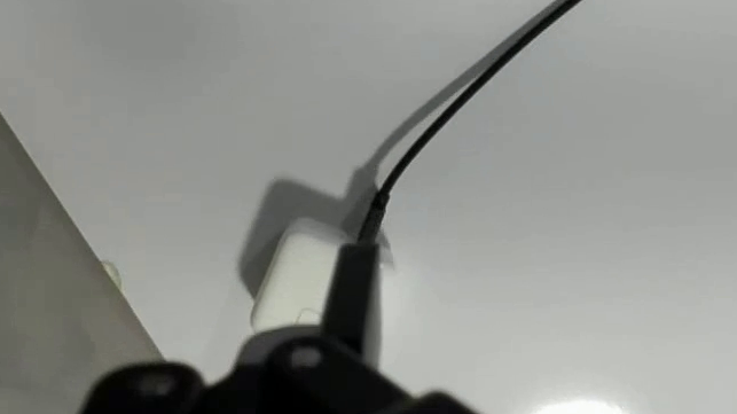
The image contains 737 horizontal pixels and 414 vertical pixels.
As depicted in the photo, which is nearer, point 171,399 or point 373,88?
point 171,399

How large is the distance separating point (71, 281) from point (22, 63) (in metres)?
0.09

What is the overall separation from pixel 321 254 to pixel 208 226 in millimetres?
54

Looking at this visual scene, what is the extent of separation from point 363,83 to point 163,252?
0.341ft

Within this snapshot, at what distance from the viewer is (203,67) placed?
329mm

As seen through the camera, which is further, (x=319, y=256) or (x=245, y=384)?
(x=319, y=256)

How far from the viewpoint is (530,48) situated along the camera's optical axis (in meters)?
0.32

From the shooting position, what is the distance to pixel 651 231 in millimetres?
337

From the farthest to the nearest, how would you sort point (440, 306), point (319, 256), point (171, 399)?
point (440, 306)
point (319, 256)
point (171, 399)

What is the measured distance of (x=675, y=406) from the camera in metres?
0.35

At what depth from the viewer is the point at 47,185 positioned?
346mm

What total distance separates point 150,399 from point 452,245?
24.1 cm

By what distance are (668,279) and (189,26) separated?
0.711ft

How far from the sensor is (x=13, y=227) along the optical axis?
1.146ft

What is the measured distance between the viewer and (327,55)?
32.7cm

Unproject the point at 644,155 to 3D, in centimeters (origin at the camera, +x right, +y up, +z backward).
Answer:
(11.2, 2.1, -33.1)

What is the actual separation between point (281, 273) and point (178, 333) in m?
0.06

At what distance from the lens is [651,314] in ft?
1.13

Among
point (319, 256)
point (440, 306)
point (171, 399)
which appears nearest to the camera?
point (171, 399)

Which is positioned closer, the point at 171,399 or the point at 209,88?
the point at 171,399

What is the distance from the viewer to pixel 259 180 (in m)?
0.34

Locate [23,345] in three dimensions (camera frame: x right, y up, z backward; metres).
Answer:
(-0.137, -0.055, -0.357)

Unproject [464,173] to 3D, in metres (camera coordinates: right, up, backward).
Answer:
(0.039, 0.013, -0.335)
